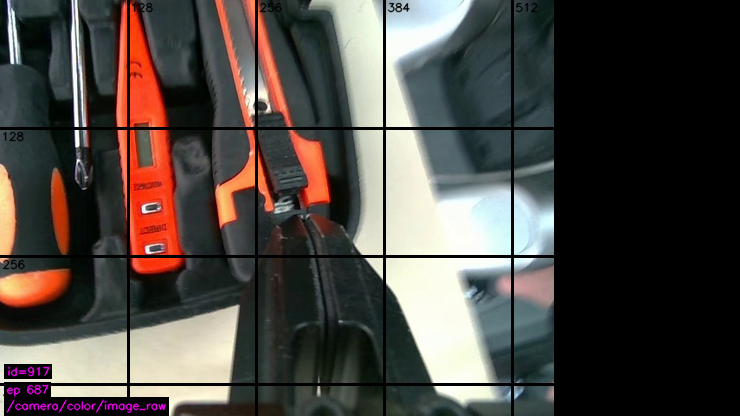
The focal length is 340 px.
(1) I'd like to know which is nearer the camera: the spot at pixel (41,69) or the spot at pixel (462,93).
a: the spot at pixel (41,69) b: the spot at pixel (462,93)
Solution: a
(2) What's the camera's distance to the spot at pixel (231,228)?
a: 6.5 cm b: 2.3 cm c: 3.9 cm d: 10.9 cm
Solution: d
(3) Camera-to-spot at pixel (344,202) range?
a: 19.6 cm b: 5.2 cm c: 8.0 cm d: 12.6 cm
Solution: d
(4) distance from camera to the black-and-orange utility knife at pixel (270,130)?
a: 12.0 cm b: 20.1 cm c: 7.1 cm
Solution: a
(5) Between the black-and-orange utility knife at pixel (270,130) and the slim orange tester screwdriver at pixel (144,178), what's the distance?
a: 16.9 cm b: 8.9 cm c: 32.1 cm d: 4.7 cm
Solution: d
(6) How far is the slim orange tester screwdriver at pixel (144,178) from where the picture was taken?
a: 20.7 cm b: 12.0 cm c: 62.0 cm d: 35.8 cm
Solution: b
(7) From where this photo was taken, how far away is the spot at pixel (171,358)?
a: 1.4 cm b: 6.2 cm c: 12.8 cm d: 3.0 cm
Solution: c
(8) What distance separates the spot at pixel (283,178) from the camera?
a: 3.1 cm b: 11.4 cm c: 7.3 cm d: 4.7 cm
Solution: b
